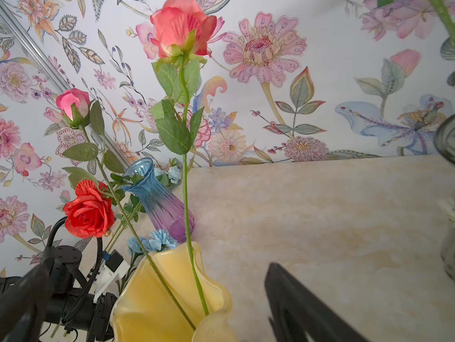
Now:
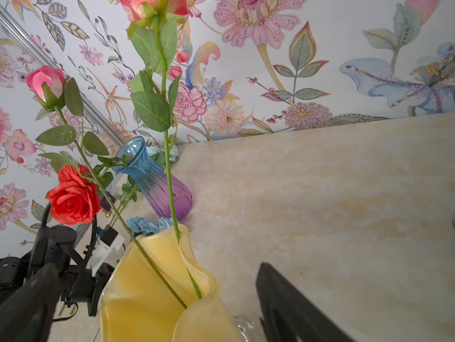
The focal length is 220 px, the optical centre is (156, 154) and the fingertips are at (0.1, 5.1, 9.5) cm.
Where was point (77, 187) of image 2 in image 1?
[94, 201]
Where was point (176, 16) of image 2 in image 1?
[198, 57]
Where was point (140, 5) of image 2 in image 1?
[169, 46]
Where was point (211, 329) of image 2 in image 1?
out of view
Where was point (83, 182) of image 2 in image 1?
[100, 197]
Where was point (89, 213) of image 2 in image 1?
[103, 227]
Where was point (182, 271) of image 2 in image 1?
[191, 288]
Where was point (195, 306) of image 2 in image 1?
[209, 319]
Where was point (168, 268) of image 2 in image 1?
[178, 285]
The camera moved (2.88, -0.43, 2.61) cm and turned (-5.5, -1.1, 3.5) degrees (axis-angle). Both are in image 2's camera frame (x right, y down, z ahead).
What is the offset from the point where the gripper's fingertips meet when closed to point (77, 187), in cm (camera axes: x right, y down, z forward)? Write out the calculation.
Match in image 1: (94, 201)
Lens distortion: small
With the camera's turn undone = (94, 201) rotated by (5.5, 1.1, -3.5) degrees = (102, 183)
Parallax in x = 102 - 77 = 25 px
Pixels from centre = 102 - 156 = -54 px
Depth = (focal length × move right - pixels from centre × move ahead) / parallax = (220 × 2.88 - (-54) × 2.61) / 25 = (633.6 - (-140.94)) / 25 = 774.54 / 25 = 31.0 cm
Right of the camera ≈ -11.2 cm
Down from the camera ≈ 4.3 cm
From the fingertips = (right, down, depth) - fingertips = (-11.2, 4.3, 31.0) - (0.1, 5.1, 9.5) = (-11.3, -0.8, 21.5) cm
Between the fingers? no
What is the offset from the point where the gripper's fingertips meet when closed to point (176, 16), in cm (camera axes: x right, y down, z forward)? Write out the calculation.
Match in image 1: (198, 57)
Lens distortion: small
With the camera's turn undone = (198, 57) rotated by (5.5, 1.1, -3.5) degrees = (198, 27)
Parallax in x = 198 - 176 = 22 px
Pixels from centre = 198 - 156 = 42 px
Depth = (focal length × move right - pixels from centre × move ahead) / parallax = (220 × 2.88 - 42 × 2.61) / 22 = (633.6 - 109.62) / 22 = 523.98 / 22 = 23.8 cm
Right of the camera ≈ 2.2 cm
Down from the camera ≈ -13.9 cm
From the fingertips = (right, down, depth) - fingertips = (2.2, -13.9, 23.8) - (0.1, 5.1, 9.5) = (2.1, -19.0, 14.3) cm
Between the fingers? no
